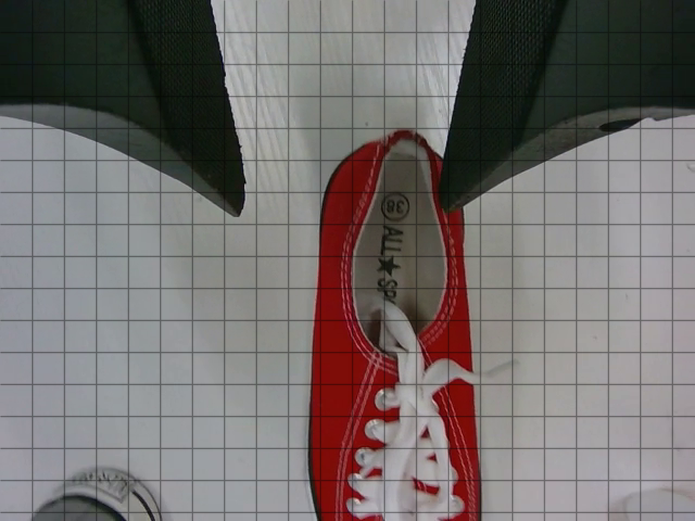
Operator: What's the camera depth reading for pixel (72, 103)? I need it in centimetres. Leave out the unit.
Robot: 5.4
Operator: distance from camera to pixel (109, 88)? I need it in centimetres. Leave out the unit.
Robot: 6.1
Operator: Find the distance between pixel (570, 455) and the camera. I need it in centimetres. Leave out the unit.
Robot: 23.2
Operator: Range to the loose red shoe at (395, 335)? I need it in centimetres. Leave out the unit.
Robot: 16.8
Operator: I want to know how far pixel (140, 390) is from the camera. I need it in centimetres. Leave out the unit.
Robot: 24.0
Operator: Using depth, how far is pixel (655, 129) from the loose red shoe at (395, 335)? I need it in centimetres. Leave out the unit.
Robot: 16.0
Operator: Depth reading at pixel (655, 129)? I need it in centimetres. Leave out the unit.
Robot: 19.9
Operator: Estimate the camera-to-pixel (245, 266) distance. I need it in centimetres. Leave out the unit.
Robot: 22.3
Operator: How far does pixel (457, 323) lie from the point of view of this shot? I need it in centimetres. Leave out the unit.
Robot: 16.5
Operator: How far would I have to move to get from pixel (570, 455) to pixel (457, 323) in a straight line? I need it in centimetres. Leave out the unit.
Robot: 13.3
